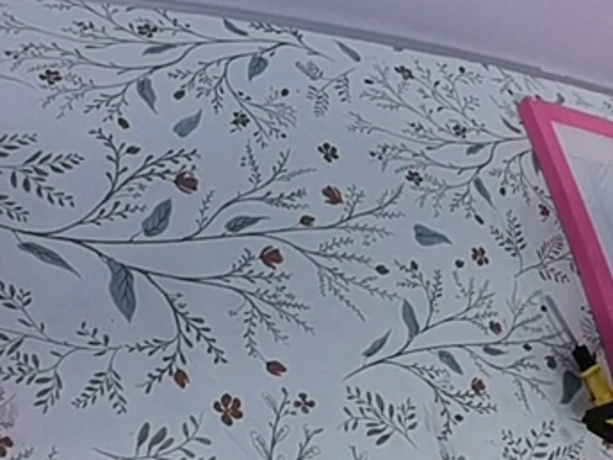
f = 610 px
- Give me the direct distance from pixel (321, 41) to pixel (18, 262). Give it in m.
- 0.327 meters.
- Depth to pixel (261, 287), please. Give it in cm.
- 37.5 centimeters.
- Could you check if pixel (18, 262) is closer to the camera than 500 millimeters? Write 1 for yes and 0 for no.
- 1
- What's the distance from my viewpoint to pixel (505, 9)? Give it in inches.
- 23.1 inches.
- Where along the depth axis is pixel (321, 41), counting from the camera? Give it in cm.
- 52.5 centimeters.
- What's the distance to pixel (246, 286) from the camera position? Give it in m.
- 0.372 meters.
